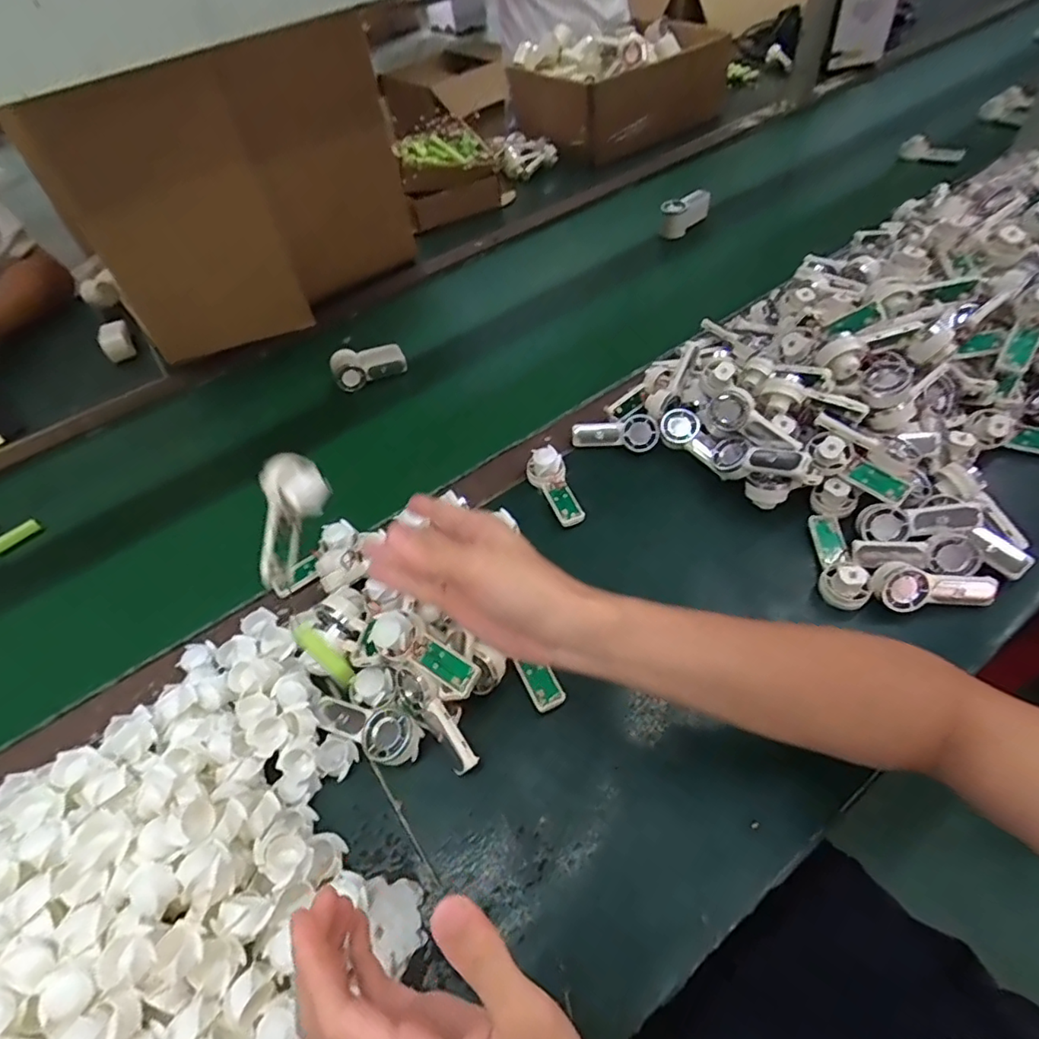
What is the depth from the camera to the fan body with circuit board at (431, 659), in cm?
43.3
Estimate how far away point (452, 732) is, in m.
0.431
